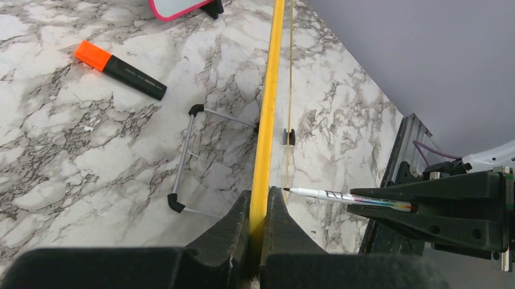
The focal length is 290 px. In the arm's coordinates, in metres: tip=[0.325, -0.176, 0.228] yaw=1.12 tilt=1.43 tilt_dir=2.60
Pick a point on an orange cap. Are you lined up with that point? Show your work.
Orange cap: at (93, 55)
Going straight down, the gripper lands at: (155, 266)
Gap right in the image ≈ -0.121 m
Gap up in the image ≈ 0.218 m
Image right, in the arm's axes = (cos(yaw), sin(yaw)) = (cos(1.12), sin(1.12)) = (0.436, 0.900)
Image up, in the arm's axes = (-sin(yaw), cos(yaw)) = (-0.900, 0.436)
Move = gap right * image right + gap up * image up = -0.121 * (0.436, 0.900) + 0.218 * (-0.900, 0.436) = (-0.249, -0.014) m
Target = tip + move = (0.325, -0.176) + (-0.249, -0.014) = (0.076, -0.190) m
Distance to move = sqrt((-0.249)^2 + (-0.014)^2) = 0.249 m
Lined up (within 0.02 m)? 0.249 >= 0.02, so no
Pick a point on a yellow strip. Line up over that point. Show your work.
Yellow strip: at (258, 203)
Going straight down, the gripper lands at: (155, 266)
Gap right in the image ≈ -0.016 m, after correcting for the viewing angle (in raw pixels, the point is right of the landing spot)
Gap up in the image ≈ -0.017 m, after correcting for the viewing angle (in raw pixels, the point is above the landing spot)
Image right, in the arm's axes = (cos(yaw), sin(yaw)) = (cos(1.12), sin(1.12)) = (0.436, 0.900)
Image up, in the arm's axes = (-sin(yaw), cos(yaw)) = (-0.900, 0.436)
Move = gap right * image right + gap up * image up = -0.016 * (0.436, 0.900) + (-0.017) * (-0.900, 0.436) = (0.008, -0.022) m
Target = tip + move = (0.325, -0.176) + (0.008, -0.022) = (0.333, -0.198) m
Distance to move = sqrt(0.008^2 + (-0.022)^2) = 0.023 m
Lined up before moving (within 0.02 m)? 0.023 >= 0.02, so no
